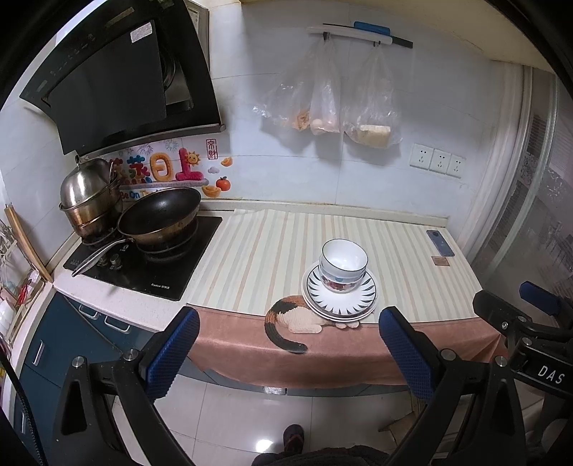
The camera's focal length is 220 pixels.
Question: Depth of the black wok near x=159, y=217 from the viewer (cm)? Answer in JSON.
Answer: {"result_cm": 71.3}

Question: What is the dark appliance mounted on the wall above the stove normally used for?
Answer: Extracting cooking smoke and fumes

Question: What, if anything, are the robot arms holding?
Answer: The robot arms don't appear to be holding anything.

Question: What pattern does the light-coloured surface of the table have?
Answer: It has thin, light stripes running from front to back.

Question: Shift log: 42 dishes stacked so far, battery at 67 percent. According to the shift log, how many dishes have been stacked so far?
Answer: The log says 42 dishes have been stacked so far.

